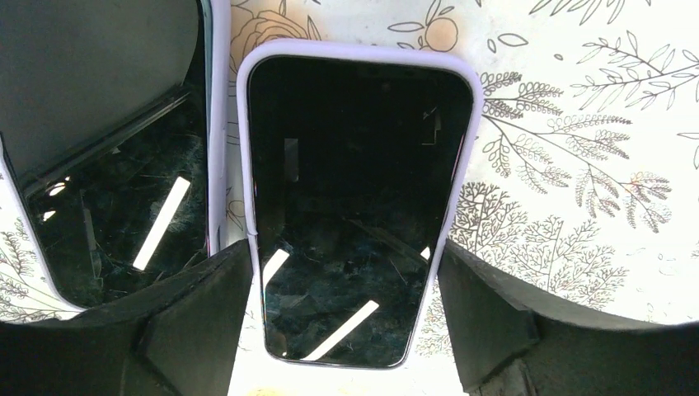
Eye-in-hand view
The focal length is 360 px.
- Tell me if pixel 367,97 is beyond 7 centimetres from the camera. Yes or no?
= yes
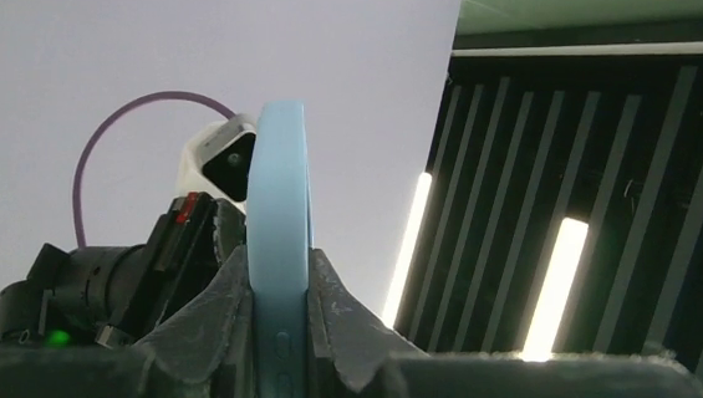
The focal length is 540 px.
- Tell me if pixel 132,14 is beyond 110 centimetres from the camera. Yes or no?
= no
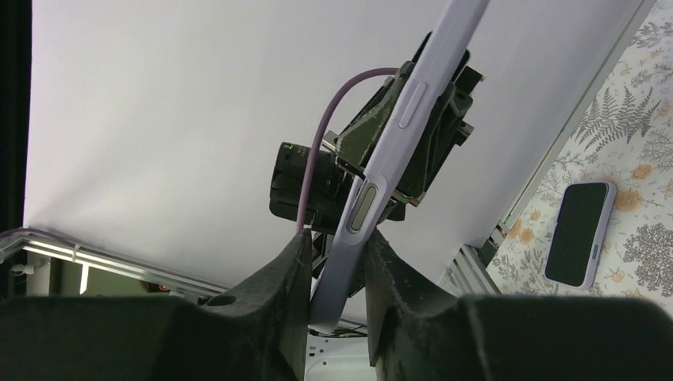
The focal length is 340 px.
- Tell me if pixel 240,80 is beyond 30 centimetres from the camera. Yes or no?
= yes
